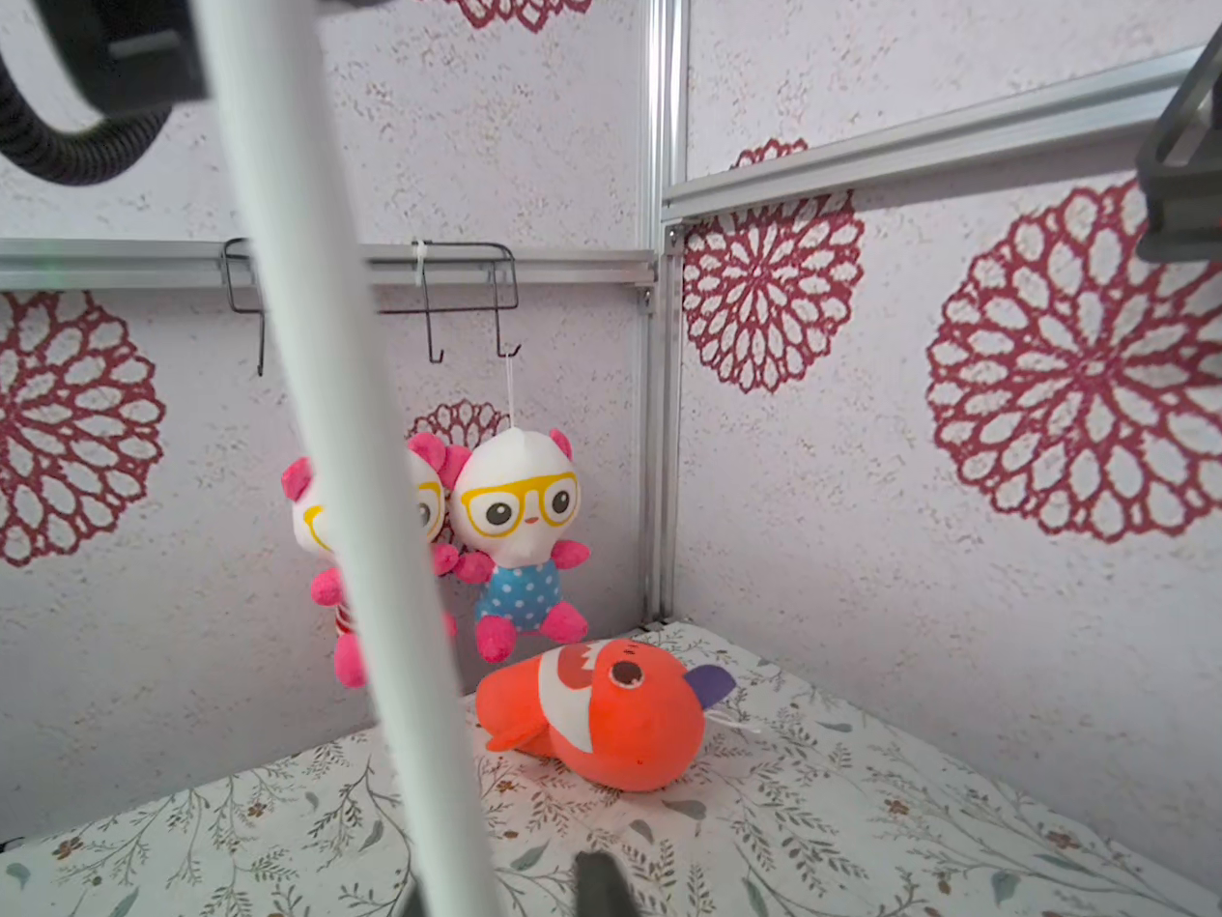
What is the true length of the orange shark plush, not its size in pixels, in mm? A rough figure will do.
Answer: 165 mm.
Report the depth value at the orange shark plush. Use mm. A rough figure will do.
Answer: 433 mm from the camera.
